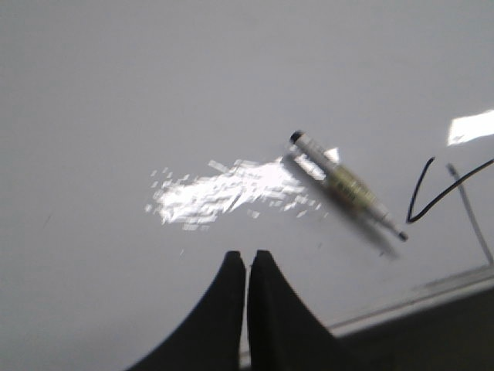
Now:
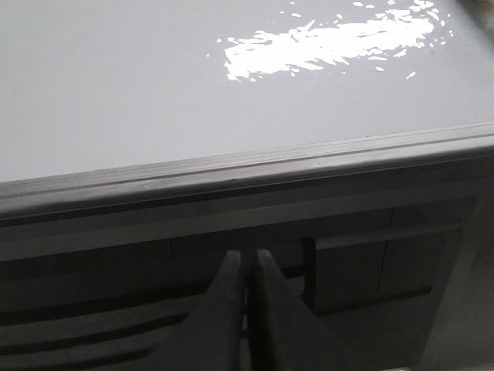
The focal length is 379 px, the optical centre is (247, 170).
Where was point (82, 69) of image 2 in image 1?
out of view
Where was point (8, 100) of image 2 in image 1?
out of view
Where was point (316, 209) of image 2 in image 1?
out of view
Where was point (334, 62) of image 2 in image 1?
hidden
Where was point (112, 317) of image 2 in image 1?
out of view
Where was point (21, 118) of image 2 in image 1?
out of view
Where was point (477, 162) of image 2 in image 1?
[367, 343]
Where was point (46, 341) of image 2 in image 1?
out of view
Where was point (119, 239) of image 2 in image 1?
out of view
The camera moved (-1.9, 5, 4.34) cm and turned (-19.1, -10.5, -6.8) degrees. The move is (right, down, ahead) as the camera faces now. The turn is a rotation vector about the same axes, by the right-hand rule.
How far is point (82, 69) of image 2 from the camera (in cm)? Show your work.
Same point in image 1: out of view, so can't triangulate
Estimated depth: about 25.1 cm
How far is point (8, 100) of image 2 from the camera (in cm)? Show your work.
Same point in image 1: out of view, so can't triangulate
Estimated depth: about 24.5 cm
